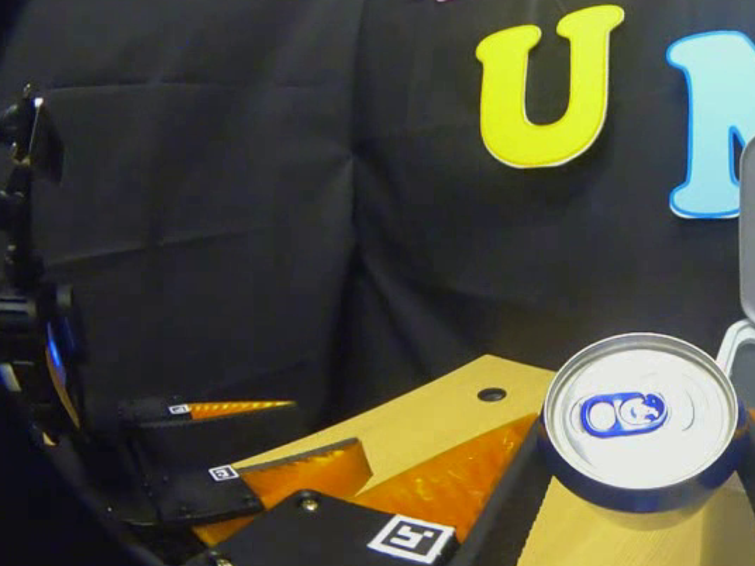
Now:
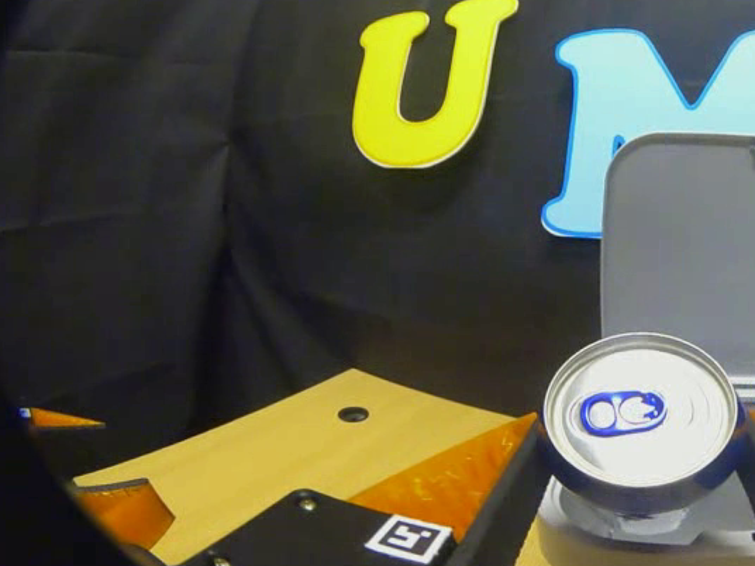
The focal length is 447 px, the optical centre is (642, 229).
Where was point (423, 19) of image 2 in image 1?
[534, 31]
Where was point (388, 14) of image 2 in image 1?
[498, 29]
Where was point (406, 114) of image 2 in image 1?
[533, 119]
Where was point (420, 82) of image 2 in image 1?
[542, 89]
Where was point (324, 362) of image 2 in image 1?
[457, 351]
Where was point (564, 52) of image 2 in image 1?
[674, 55]
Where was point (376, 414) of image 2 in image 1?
[513, 393]
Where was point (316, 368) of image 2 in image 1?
[449, 356]
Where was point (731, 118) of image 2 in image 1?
out of view
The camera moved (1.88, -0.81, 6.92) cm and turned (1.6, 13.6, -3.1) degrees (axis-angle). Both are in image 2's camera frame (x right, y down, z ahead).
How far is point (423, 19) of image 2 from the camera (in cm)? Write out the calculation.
Same point in image 1: (534, 31)
Lens distortion: too large to triangulate
Estimated depth ~ 56.7 cm
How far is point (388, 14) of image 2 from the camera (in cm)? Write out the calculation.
Same point in image 1: (498, 29)
Lens distortion: too large to triangulate
Estimated depth ~ 58.2 cm
